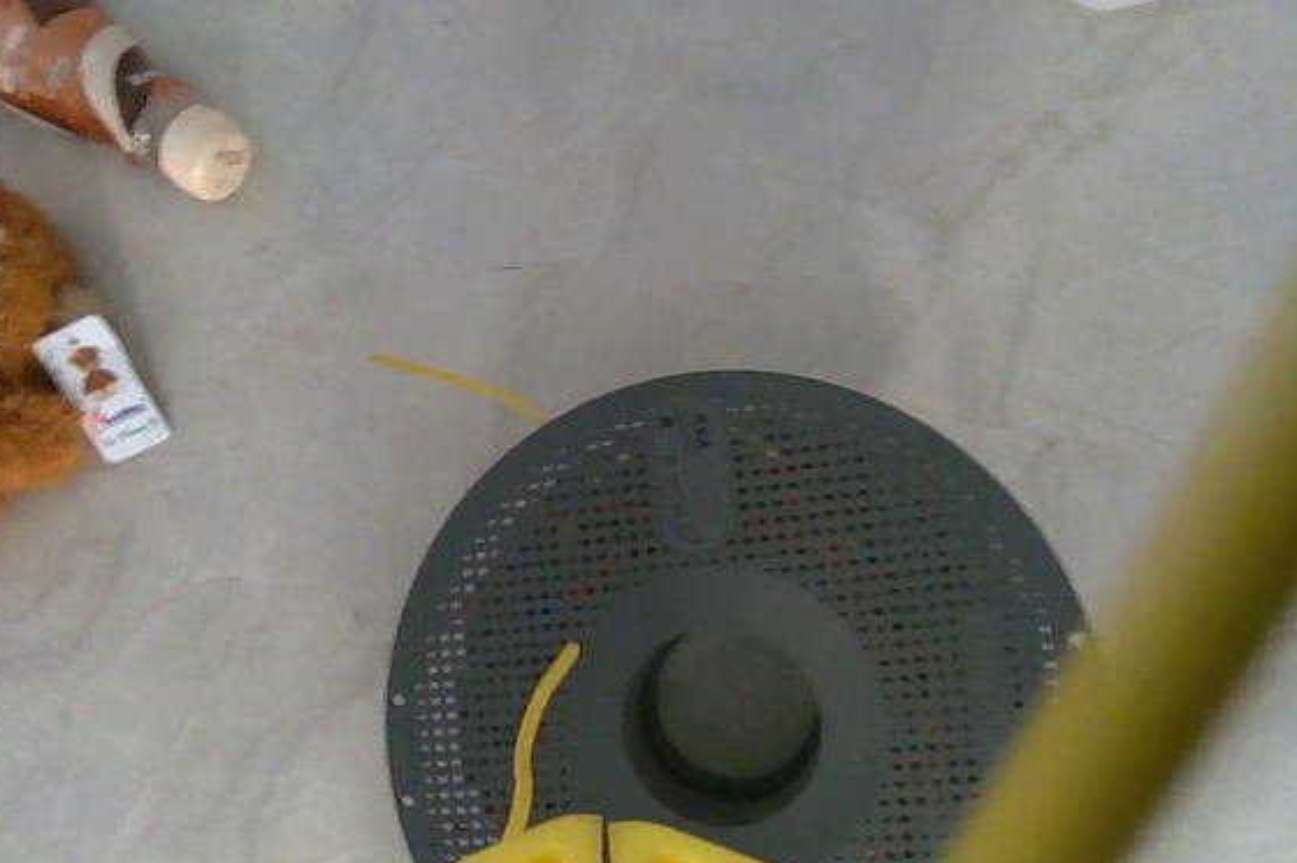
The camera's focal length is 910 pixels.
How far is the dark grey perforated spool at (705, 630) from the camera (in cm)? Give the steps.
Actual span ~ 17.9 cm
Opposite edges: (407, 607), (1057, 659)
Span in the image = sqrt((1057 - 407)**2 + (659 - 607)**2) = 652 px
Distance = focal length * actual span / span in the image = 910 * 17.9 / 652 = 25.0 cm
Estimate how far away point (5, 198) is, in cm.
34.3
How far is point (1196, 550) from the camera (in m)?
0.288
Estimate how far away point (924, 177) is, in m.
0.312
